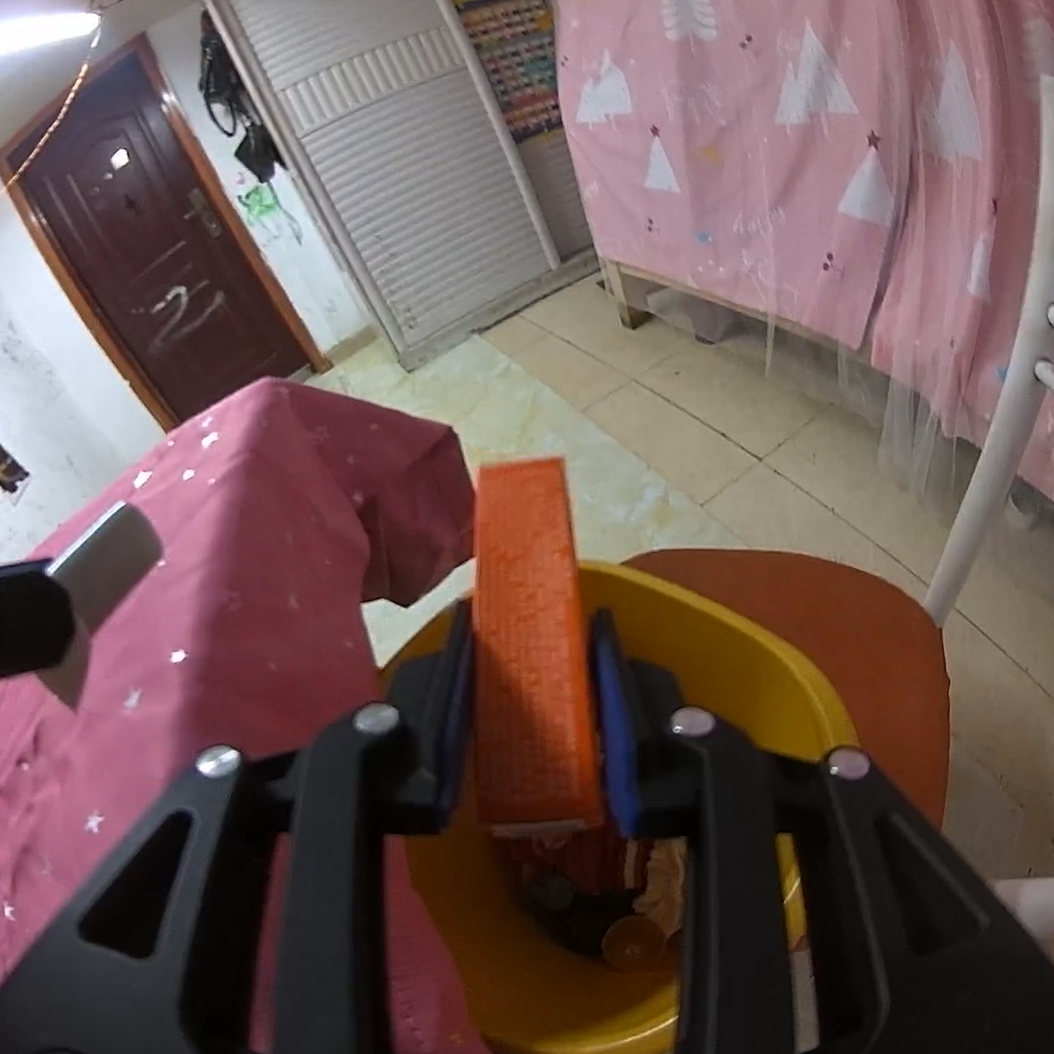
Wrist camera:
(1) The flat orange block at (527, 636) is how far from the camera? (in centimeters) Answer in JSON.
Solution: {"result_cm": 10.4}
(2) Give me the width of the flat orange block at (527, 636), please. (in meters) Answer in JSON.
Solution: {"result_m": 0.023}
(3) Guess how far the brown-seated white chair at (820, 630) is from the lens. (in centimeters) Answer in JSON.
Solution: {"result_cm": 40.0}
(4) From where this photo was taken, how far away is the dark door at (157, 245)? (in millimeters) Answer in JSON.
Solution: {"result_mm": 1726}
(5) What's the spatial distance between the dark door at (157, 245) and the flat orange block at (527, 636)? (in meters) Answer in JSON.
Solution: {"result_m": 2.646}
